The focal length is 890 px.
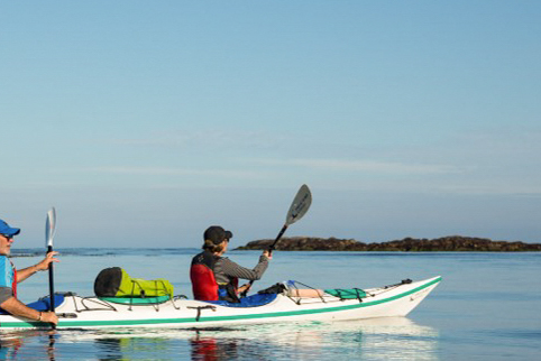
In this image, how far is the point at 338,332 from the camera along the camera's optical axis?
17.7 m

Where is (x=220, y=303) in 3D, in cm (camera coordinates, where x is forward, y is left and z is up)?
(1718, 97, -239)

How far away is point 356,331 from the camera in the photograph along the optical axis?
17961 mm

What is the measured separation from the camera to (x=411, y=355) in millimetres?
14191

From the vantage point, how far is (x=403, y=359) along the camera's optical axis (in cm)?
1373

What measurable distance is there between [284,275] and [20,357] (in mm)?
32063

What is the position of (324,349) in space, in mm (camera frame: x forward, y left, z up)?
(14811, -894, -2799)

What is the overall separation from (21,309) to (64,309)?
1181mm

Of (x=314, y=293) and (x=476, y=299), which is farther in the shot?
(x=476, y=299)

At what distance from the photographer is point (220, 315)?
16.9 meters

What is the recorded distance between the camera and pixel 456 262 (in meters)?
68.3

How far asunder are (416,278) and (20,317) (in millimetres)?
28302

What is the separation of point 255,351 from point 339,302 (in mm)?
4993

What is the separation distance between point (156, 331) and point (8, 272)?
3133 mm

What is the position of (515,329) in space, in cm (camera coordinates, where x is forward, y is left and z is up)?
(1913, -511, -312)

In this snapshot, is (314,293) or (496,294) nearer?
(314,293)

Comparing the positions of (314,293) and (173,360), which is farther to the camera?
(314,293)

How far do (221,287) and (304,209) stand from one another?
3.55 metres

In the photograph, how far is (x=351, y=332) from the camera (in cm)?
1775

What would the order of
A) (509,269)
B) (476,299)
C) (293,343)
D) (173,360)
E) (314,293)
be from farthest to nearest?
(509,269) → (476,299) → (314,293) → (293,343) → (173,360)

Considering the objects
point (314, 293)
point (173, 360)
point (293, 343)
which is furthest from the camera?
point (314, 293)

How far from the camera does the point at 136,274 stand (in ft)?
153

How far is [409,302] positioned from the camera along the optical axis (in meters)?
20.8
